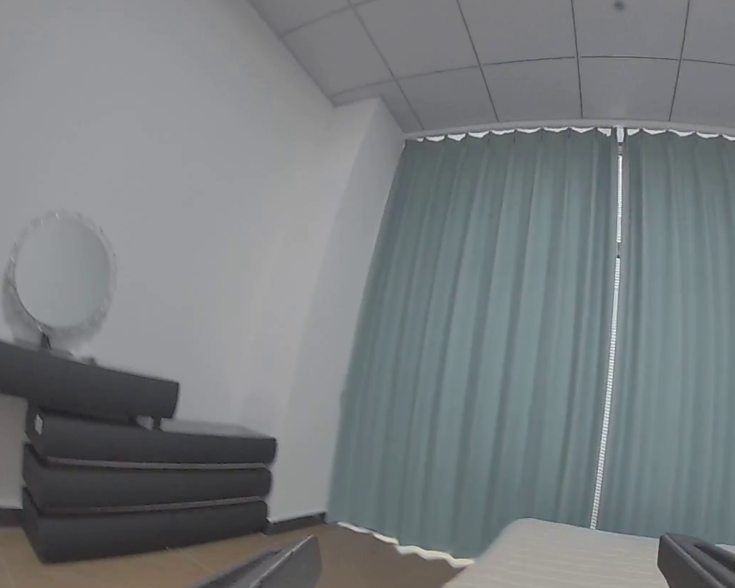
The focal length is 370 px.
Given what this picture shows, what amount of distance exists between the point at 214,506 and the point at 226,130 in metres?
2.017

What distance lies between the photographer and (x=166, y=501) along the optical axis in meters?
1.497

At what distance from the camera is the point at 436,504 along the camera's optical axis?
1.878m

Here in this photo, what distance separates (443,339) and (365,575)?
1.366m

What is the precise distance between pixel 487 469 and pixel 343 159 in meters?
2.165

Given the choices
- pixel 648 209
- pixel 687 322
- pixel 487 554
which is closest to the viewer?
pixel 487 554

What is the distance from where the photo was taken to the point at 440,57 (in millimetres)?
2183

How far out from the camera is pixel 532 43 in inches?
72.23

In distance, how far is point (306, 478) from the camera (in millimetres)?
2142

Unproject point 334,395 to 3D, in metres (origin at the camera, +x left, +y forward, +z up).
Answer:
(0.230, 2.389, -0.640)

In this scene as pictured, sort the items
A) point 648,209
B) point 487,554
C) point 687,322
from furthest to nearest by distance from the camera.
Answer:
1. point 648,209
2. point 687,322
3. point 487,554

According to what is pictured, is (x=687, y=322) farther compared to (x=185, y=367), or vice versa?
(x=185, y=367)

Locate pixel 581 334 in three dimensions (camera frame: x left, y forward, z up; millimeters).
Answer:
(-1130, 1768, -191)

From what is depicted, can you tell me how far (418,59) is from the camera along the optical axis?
2.257 metres

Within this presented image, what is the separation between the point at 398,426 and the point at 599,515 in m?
1.263

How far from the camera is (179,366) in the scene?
2006 mm

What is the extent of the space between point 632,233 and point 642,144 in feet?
2.357

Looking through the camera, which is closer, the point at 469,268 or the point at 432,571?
the point at 432,571

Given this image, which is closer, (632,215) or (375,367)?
(632,215)

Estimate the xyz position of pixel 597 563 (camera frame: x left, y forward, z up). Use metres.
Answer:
(-0.655, 0.789, -0.823)

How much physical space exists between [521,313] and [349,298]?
1.121 meters

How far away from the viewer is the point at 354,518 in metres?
2.128

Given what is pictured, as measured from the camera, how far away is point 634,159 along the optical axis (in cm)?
195.3
